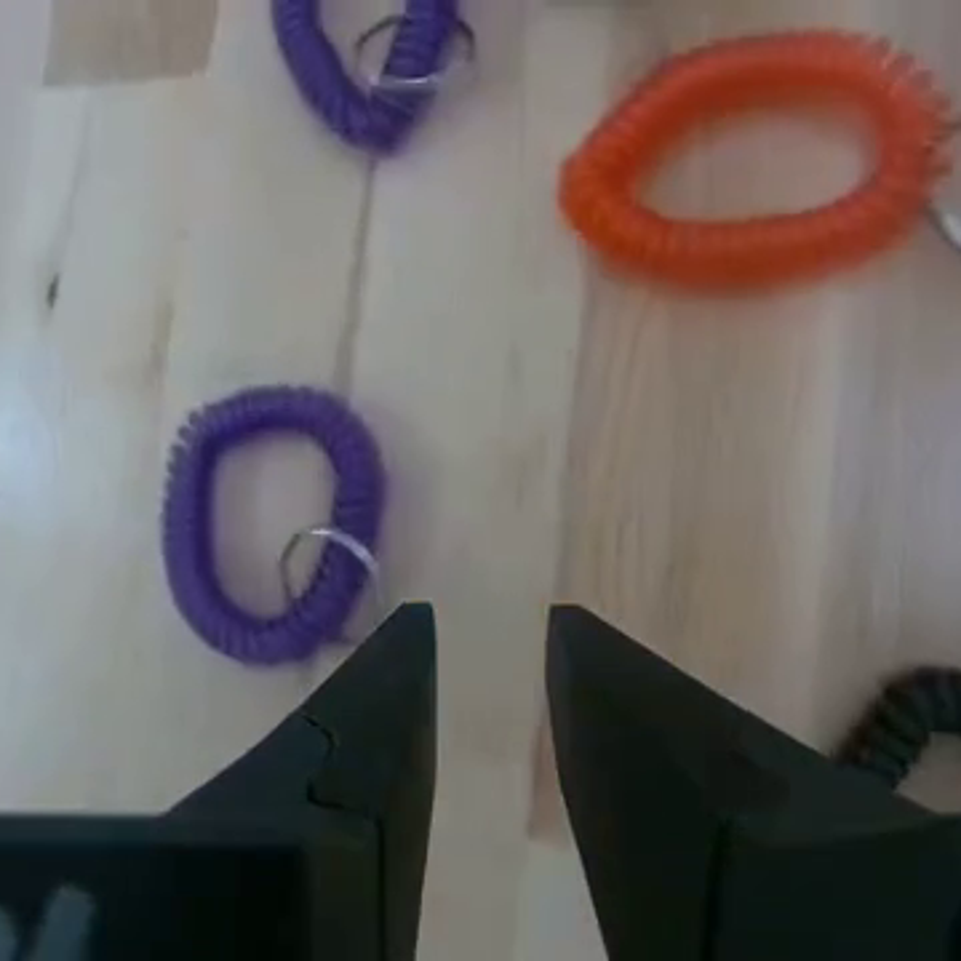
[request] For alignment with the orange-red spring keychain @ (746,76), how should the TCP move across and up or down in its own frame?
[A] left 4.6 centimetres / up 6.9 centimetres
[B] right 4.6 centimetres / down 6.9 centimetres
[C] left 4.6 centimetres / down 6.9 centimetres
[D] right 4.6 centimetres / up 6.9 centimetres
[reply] D
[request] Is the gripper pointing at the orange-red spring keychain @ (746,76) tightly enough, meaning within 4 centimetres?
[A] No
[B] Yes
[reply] A
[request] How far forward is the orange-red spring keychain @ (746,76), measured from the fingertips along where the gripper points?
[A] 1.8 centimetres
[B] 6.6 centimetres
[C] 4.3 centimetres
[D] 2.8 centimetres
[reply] B
